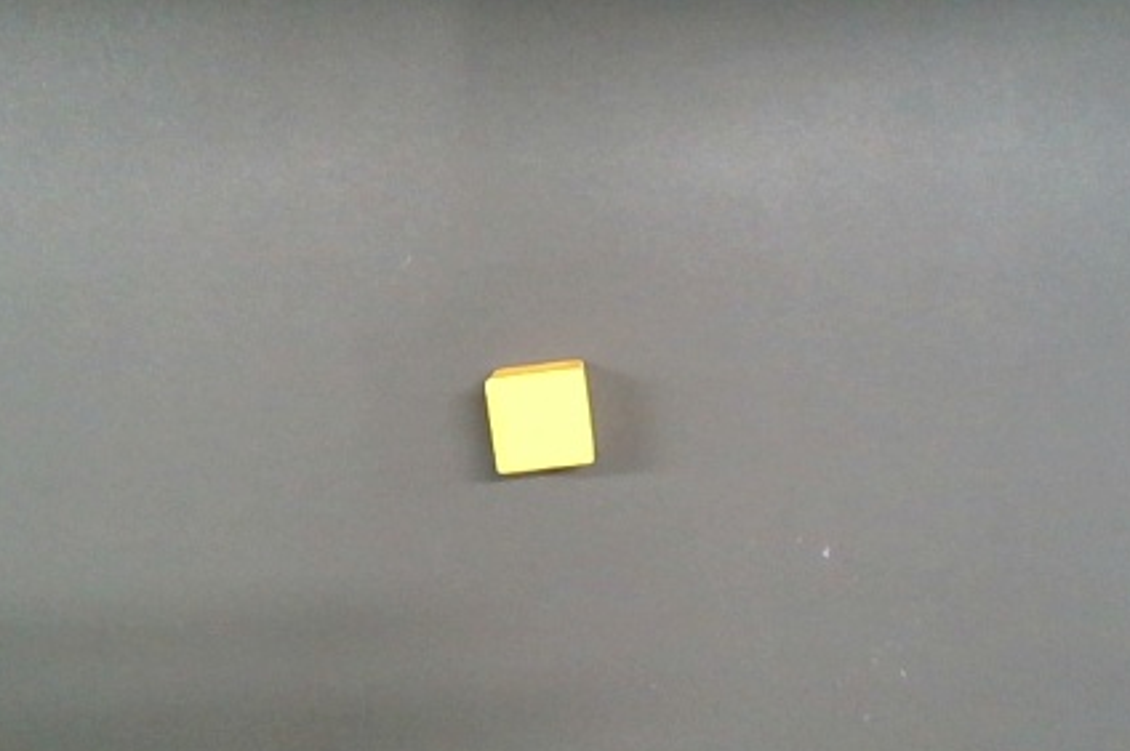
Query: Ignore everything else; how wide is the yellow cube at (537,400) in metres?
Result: 0.050
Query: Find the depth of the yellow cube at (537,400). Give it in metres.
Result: 0.523
